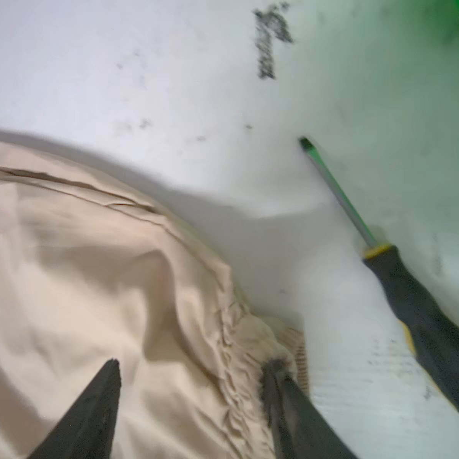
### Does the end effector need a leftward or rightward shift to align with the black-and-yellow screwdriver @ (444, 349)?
Right

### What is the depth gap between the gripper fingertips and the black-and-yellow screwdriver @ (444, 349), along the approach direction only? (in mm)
20mm

